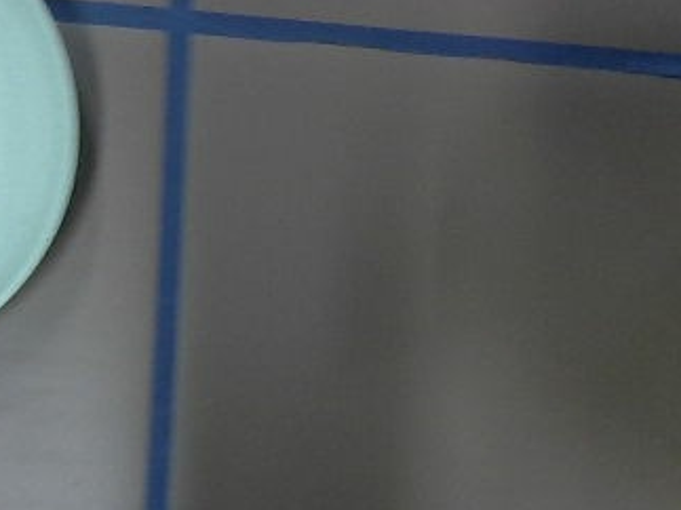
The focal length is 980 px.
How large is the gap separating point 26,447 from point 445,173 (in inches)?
8.43

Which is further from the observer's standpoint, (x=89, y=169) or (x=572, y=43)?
(x=572, y=43)

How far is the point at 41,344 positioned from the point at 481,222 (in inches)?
7.72

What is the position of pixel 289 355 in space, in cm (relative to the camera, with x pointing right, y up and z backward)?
(-2.2, -4.3, -41.7)

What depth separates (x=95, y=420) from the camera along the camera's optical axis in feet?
1.333

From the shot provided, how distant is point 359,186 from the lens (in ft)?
1.387

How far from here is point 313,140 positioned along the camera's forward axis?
0.421 m

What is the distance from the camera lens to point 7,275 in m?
0.384

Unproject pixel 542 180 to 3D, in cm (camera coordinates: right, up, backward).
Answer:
(8.8, 3.2, -43.3)

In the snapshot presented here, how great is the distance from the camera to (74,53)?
1.341 ft

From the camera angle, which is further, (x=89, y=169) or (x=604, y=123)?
(x=604, y=123)

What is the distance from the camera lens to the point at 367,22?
425 mm

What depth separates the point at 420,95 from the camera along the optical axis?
1.401 ft

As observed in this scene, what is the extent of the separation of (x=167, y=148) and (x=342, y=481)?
0.530 feet

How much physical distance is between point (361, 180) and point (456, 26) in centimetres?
7.8

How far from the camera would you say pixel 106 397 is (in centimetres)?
40.7

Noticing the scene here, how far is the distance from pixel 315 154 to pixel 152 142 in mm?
69

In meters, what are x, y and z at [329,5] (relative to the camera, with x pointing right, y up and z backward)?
(-0.005, 0.107, -0.423)

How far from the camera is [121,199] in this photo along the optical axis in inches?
16.14

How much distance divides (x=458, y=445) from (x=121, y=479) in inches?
5.76
